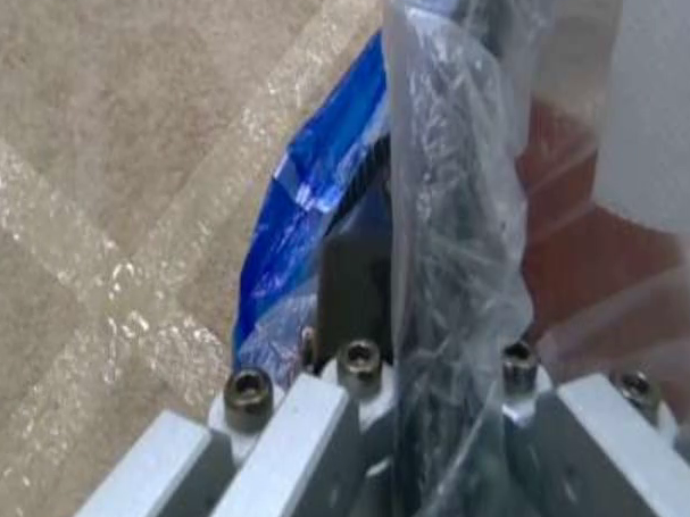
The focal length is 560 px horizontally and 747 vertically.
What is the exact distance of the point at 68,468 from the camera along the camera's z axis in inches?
14.47

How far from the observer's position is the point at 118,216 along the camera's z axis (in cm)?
43.0

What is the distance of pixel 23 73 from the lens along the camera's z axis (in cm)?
44.9

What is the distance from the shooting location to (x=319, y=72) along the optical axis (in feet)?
1.73

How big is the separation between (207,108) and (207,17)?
7.9cm

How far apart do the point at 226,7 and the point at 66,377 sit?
28.9cm

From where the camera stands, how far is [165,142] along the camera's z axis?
46.1 centimetres

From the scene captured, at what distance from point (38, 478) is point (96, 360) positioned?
2.56 inches

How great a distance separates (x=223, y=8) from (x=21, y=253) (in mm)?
243

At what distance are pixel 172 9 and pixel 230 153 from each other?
0.415ft

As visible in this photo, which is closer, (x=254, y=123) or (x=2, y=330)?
(x=2, y=330)

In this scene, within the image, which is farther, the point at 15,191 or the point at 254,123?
the point at 254,123

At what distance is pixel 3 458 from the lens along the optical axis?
0.36m

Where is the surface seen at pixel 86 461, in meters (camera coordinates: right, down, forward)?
(-0.169, 0.100, 0.371)

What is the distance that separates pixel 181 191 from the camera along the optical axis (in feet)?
1.48

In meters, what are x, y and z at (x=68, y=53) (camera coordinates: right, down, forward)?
(-0.232, -0.130, 0.465)

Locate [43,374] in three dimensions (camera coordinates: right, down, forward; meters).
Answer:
(-0.204, 0.059, 0.382)

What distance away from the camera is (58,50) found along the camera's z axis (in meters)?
0.46

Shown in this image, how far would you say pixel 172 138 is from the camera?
1.522ft

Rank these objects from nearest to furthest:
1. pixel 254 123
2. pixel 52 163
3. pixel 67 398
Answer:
1. pixel 67 398
2. pixel 52 163
3. pixel 254 123

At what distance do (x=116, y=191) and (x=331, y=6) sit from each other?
25.6cm

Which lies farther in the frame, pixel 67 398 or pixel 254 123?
pixel 254 123

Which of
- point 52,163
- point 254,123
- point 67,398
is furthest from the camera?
point 254,123
